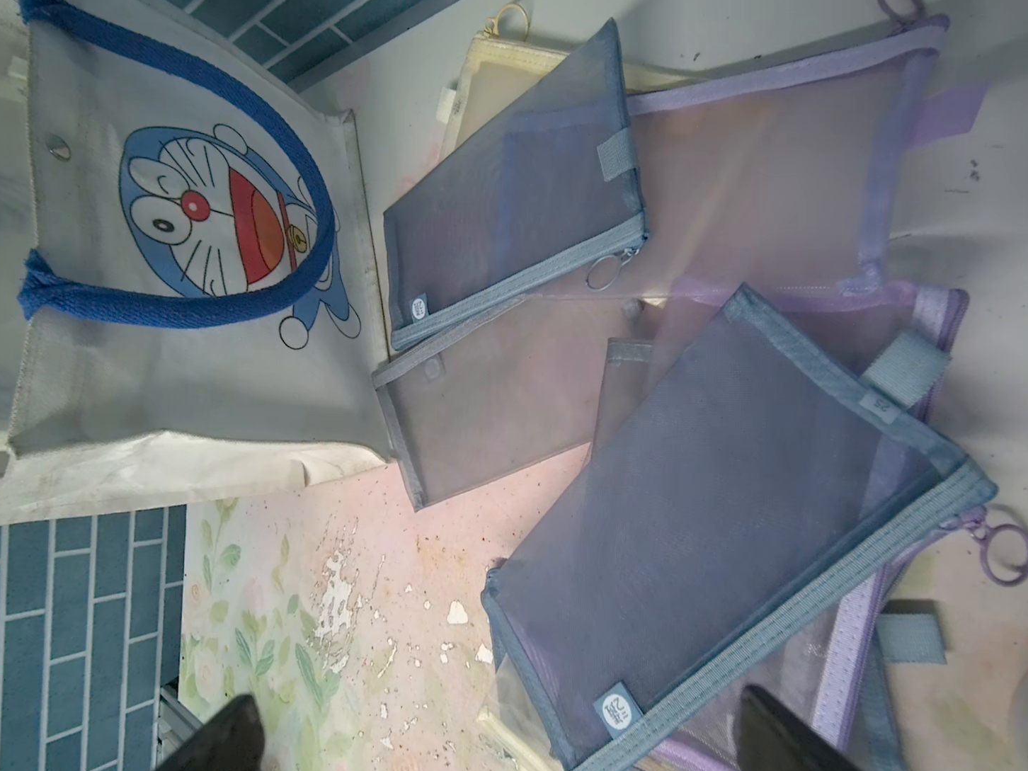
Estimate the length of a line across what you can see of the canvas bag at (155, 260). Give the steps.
Actual span ≈ 24.1 cm
Endpoints: (30, 260), (372, 260)
Span in the image = 372 − 30 = 342 px
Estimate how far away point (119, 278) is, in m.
0.263
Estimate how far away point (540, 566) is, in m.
0.286
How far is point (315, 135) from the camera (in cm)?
41.8
